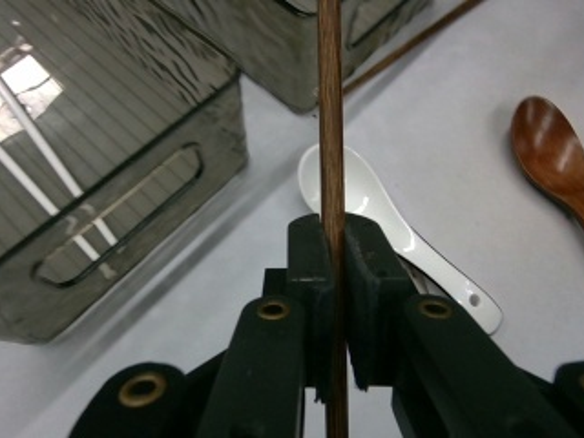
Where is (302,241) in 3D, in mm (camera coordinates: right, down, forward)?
(2, 5, 93)

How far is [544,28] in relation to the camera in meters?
0.28

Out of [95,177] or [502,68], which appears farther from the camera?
[502,68]

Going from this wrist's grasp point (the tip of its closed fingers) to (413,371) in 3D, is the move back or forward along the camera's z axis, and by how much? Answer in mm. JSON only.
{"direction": "back", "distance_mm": 45}

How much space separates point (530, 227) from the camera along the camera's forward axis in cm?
22.6

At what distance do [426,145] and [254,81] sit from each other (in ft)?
0.38

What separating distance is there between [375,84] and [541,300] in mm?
162

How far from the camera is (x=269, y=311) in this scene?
0.239ft

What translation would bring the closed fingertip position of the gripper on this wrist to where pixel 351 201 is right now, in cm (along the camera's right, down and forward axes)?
(2.2, -1.7, 10.5)

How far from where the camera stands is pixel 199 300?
208 millimetres

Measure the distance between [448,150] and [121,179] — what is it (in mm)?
188

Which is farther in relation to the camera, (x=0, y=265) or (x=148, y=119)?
(x=148, y=119)

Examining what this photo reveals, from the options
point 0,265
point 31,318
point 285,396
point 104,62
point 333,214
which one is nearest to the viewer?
point 285,396

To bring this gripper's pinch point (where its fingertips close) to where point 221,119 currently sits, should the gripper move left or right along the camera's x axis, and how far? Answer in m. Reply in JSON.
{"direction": "left", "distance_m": 0.043}

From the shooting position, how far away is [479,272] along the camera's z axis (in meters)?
0.22

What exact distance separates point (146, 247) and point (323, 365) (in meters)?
0.15

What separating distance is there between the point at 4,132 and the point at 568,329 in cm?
34.1

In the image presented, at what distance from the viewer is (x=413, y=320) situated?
0.222ft

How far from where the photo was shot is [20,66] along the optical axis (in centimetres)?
25.9

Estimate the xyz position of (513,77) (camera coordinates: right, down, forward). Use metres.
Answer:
(0.150, -0.096, 0.265)

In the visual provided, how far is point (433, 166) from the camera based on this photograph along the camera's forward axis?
0.24 metres

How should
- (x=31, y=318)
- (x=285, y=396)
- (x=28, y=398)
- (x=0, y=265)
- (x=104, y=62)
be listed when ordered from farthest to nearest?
(x=104, y=62)
(x=28, y=398)
(x=31, y=318)
(x=0, y=265)
(x=285, y=396)

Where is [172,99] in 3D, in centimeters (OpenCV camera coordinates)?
(-7.6, -7.6, 25.2)

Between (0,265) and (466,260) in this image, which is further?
(466,260)

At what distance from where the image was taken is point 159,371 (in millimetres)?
60

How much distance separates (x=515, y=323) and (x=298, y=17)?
0.19 meters

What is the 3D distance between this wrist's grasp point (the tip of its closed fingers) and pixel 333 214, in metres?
0.02
